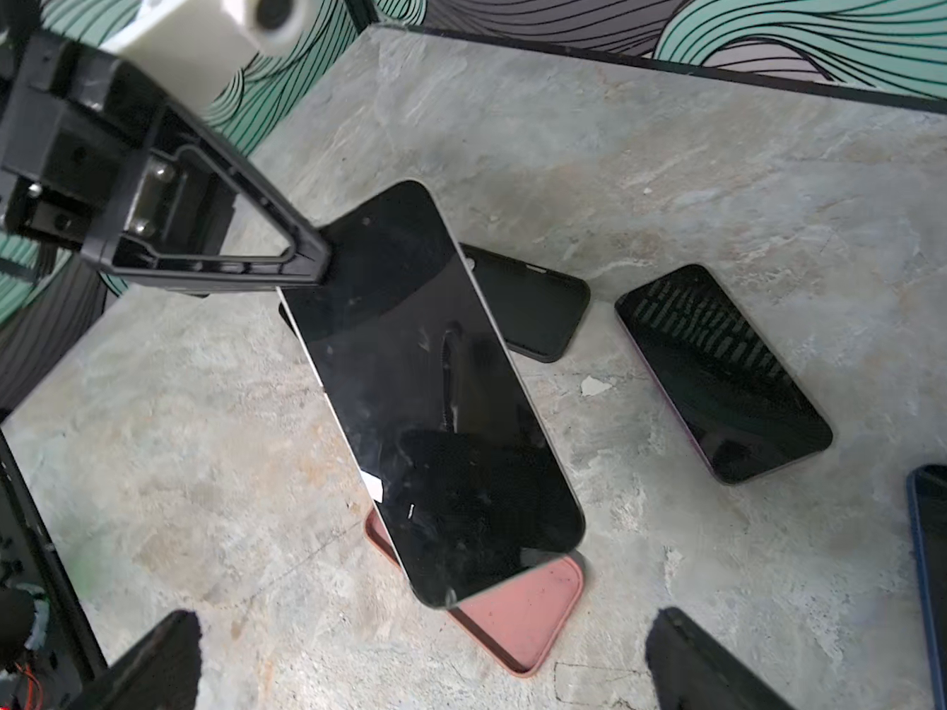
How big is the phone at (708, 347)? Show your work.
Physical size ≈ 14.4 cm
Endpoints: (665, 275), (781, 466)
Apparent size = √((781 - 665)² + (466 - 275)²) = 223 px
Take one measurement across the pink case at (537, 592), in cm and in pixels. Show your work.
Physical size ≈ 7.6 cm
Endpoints: (486, 648), (570, 558)
Apparent size = √((570 - 486)² + (648 - 558)²) = 123 px
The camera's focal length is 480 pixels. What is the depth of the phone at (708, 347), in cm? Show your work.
Depth = focal length × physical size / apparent size = 480 × 14.4 / 223 = 31.0 cm
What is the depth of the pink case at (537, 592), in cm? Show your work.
Depth = focal length × physical size / apparent size = 480 × 7.6 / 123 = 29.7 cm
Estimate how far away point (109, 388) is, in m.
0.544
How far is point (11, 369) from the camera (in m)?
0.610
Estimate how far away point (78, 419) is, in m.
0.539
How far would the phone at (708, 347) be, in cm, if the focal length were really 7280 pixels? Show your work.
Depth = focal length × physical size / apparent size = 7280 × 14.4 / 223 = 470.1 cm
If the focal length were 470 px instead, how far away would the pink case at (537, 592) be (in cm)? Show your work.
Depth = focal length × physical size / apparent size = 470 × 7.6 / 123 = 29.0 cm
